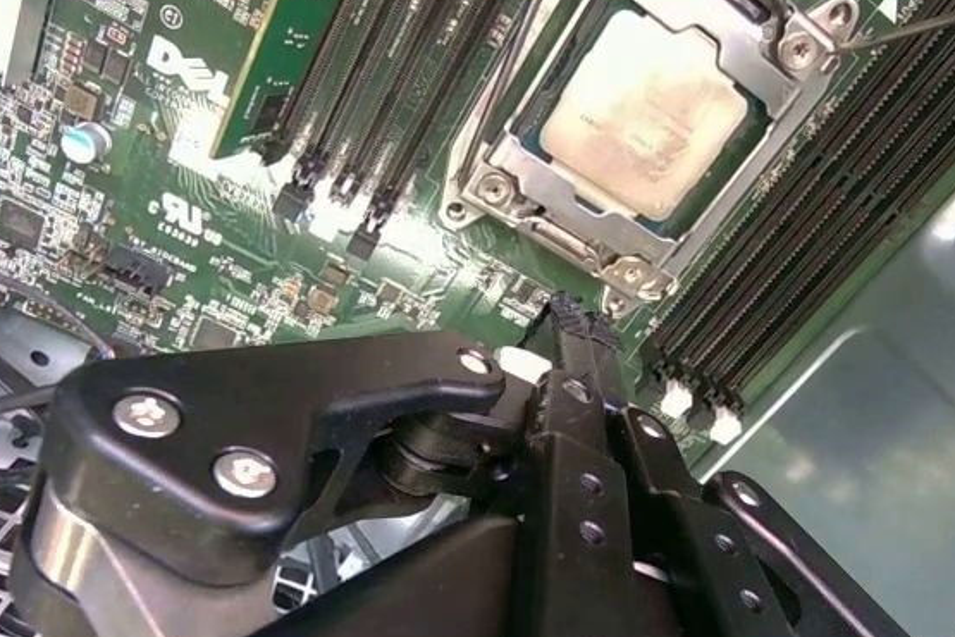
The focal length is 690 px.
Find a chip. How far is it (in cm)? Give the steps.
Location: (646, 116)
Edge pixels: (577, 70), (712, 163)
Apparent size = √((712 - 577)² + (163 - 70)²) = 164 px
Actual size ≈ 4.3 cm
Depth = focal length × actual size / apparent size = 690 × 4.3 / 164 = 18.1 cm
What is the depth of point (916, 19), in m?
0.17
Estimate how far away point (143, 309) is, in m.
0.20
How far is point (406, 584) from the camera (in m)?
0.07
